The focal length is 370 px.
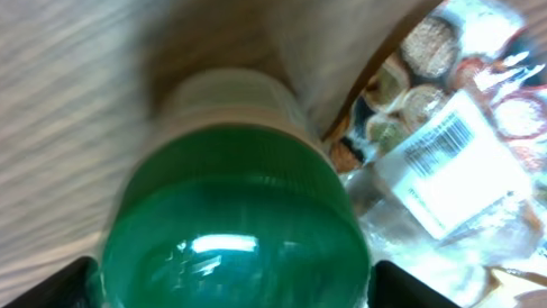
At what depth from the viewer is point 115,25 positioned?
136 millimetres

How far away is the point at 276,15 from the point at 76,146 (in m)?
0.105

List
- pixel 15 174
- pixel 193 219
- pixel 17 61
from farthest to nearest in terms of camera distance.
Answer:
pixel 15 174 → pixel 17 61 → pixel 193 219

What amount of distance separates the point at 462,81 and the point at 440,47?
0.64 inches

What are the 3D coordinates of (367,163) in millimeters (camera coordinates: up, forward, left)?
(-4, 162, -40)

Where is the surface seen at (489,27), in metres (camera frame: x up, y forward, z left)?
(0.050, 0.149, -0.084)

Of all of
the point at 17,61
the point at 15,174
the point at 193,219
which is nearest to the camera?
the point at 193,219

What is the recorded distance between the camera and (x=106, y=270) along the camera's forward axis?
74mm

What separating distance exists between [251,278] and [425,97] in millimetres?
112

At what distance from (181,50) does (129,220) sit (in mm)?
90

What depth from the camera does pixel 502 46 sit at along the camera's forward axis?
0.152m

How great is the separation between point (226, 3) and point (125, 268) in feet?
0.343

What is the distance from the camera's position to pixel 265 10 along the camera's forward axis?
0.461ft

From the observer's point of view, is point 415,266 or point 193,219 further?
point 415,266

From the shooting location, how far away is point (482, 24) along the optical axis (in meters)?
0.148

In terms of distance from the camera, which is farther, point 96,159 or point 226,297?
point 96,159

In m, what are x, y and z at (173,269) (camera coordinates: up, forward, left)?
(-0.023, 0.073, 0.020)

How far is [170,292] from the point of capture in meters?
0.074

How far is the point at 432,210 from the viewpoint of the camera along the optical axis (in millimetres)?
161

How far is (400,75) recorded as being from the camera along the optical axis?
0.152 m

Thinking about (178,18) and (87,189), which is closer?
(178,18)

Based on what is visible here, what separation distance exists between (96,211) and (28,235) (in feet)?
0.131

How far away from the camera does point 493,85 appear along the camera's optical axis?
15.5cm
